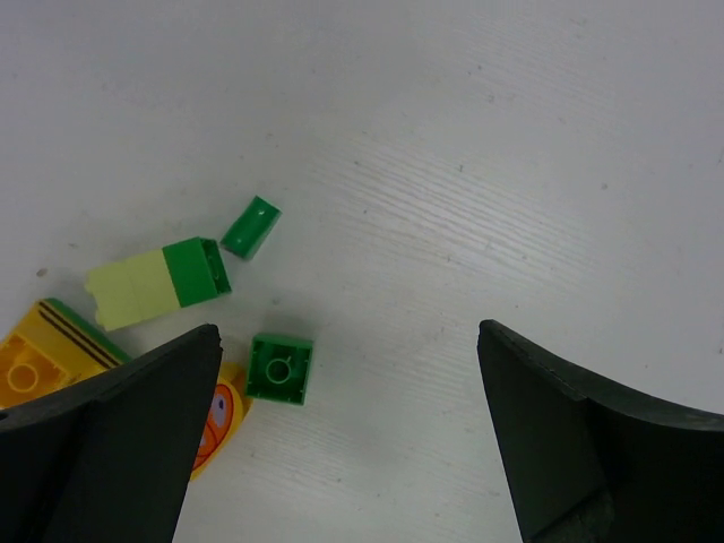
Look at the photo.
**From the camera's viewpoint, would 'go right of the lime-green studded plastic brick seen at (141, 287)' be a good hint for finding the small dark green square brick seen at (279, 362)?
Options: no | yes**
yes

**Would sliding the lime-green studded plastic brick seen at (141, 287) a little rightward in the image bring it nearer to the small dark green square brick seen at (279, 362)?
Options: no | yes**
yes

